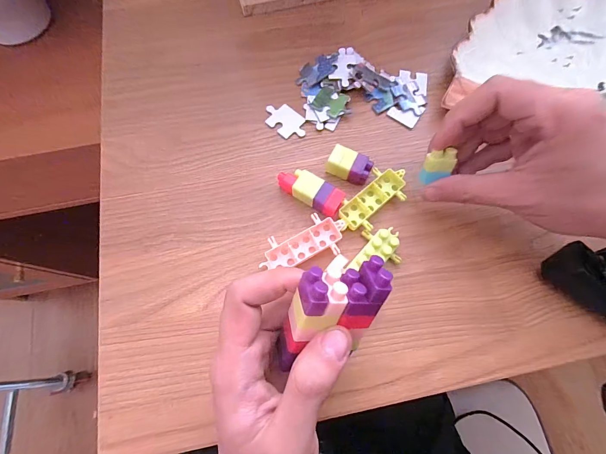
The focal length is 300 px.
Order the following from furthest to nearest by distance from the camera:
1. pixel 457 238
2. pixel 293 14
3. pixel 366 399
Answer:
pixel 293 14, pixel 457 238, pixel 366 399

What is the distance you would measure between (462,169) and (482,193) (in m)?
0.04

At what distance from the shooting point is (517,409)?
0.53 metres

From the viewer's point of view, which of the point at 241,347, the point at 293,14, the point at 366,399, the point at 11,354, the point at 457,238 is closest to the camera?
the point at 241,347

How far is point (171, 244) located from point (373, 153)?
19.4 centimetres

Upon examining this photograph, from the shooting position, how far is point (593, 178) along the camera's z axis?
0.17 meters

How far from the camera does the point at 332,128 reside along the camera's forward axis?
0.28 meters

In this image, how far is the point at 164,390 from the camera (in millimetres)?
211

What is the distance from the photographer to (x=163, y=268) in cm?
23.8

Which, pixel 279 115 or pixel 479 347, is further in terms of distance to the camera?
pixel 279 115

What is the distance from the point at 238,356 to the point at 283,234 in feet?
0.39

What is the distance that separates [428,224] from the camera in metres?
0.26

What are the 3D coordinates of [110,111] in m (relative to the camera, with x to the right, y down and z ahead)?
(-0.180, -0.108, 0.278)

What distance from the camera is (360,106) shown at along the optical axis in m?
0.28

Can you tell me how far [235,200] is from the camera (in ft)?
0.84

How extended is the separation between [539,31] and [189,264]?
1.340 feet

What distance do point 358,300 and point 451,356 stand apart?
0.439 ft

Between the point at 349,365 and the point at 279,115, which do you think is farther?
the point at 279,115

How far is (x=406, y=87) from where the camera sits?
289 mm

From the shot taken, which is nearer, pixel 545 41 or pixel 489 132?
pixel 489 132

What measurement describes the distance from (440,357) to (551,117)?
0.561ft

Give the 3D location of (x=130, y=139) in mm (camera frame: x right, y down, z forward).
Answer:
(-156, -80, 271)

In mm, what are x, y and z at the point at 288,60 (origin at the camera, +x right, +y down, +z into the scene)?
(-15, -168, 301)
